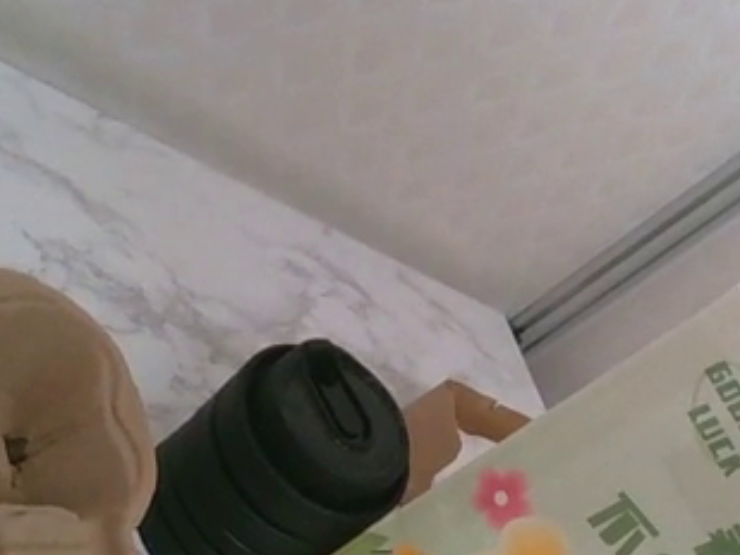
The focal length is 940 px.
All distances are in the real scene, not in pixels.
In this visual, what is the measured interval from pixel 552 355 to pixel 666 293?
5.22 inches

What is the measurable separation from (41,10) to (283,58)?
0.148 m

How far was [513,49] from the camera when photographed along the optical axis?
2.217 feet

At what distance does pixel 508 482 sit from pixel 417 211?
470 millimetres

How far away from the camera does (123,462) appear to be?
0.331 metres

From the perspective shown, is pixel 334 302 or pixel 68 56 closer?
pixel 68 56

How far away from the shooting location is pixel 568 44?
0.686 metres

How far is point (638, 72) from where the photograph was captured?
0.727 m

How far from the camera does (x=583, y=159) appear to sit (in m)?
0.794

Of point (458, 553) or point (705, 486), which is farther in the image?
point (458, 553)

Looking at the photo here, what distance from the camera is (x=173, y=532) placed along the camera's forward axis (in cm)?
39.4

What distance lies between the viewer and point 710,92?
0.768 metres

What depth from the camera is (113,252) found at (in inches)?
20.37

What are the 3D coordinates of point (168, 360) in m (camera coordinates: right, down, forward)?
(-0.105, 0.044, 0.495)

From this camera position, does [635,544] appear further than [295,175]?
No

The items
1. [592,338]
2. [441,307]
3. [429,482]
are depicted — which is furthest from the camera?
[592,338]

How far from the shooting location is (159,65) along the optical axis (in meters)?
0.610

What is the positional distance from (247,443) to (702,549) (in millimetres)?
178

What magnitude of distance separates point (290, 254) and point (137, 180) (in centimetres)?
12.7

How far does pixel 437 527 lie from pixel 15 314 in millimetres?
174

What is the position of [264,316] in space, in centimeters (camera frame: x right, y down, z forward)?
(-6.5, 2.5, 58.9)

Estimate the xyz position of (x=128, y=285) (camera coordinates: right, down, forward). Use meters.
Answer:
(-0.128, 0.005, 0.508)

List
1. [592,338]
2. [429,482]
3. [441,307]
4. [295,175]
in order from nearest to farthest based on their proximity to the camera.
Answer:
1. [429,482]
2. [295,175]
3. [441,307]
4. [592,338]
